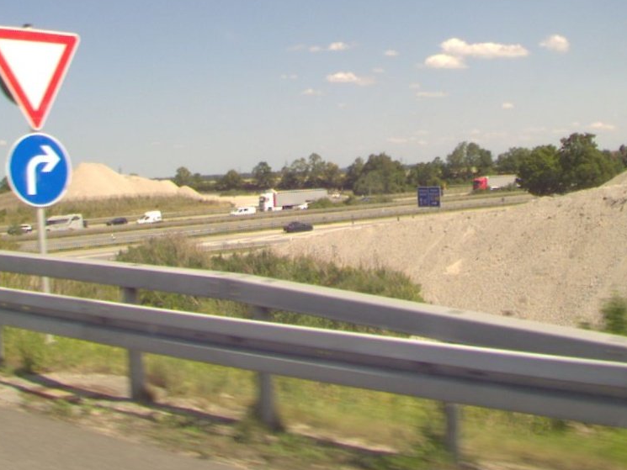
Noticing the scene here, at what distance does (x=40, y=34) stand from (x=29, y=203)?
1733 mm

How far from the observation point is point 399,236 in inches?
2015

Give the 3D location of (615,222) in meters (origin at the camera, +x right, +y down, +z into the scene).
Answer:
(13.31, -0.56, 36.42)

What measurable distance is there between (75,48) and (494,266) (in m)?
33.3

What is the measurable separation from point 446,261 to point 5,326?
39202 mm

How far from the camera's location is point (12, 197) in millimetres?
8839

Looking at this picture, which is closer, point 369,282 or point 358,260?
point 369,282

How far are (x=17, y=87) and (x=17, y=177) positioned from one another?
35.8 inches

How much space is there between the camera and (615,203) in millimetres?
37880

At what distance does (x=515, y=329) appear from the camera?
34269 millimetres

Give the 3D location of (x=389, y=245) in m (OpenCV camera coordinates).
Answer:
(4.70, 0.53, 51.06)

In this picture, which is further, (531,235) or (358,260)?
(358,260)

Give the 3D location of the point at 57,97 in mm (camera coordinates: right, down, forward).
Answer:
(-2754, -1431, 8831)

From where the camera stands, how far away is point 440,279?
42.0 metres

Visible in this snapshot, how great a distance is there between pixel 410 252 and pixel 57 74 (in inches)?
1605

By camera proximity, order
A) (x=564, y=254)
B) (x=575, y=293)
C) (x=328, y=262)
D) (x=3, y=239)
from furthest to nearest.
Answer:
(x=3, y=239)
(x=328, y=262)
(x=564, y=254)
(x=575, y=293)

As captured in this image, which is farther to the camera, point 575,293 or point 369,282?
point 369,282

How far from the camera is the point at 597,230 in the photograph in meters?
36.6

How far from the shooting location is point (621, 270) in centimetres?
3337

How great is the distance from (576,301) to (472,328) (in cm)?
456

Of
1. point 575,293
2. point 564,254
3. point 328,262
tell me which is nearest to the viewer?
point 575,293

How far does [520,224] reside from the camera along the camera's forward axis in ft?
139

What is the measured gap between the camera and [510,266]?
39.1 m
